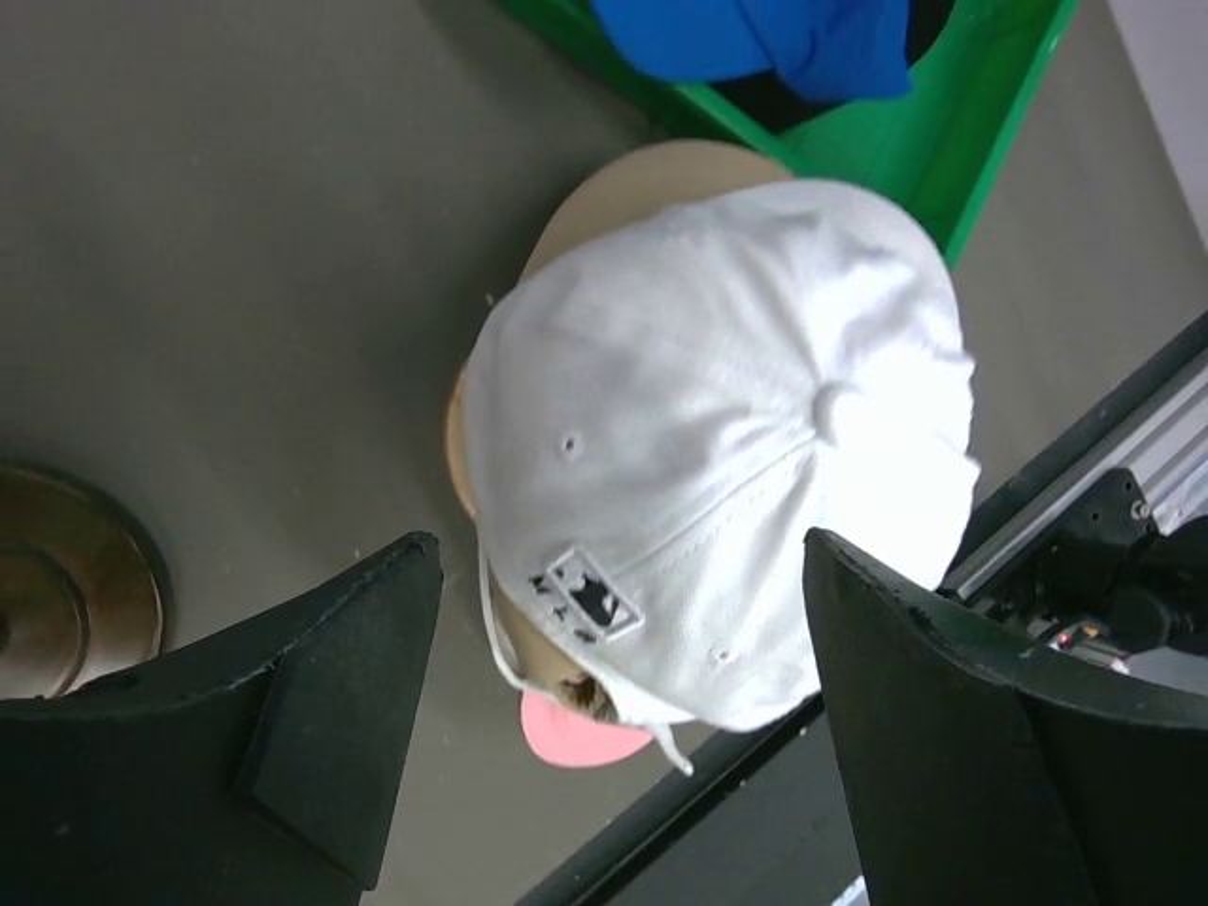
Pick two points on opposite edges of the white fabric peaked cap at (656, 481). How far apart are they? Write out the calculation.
True span ≈ 15.7 cm
Edges: (480, 526), (971, 403)
Span in pixels = sqrt((971 - 480)^2 + (526 - 403)^2) = 506 px
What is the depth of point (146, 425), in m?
0.361
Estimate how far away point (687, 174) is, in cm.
35.1
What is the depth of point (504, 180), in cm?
41.1
